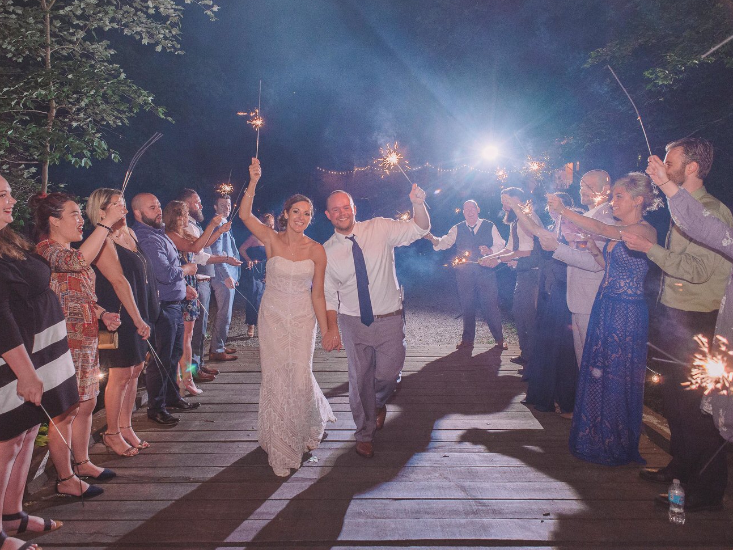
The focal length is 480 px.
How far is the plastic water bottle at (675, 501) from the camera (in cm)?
301.8
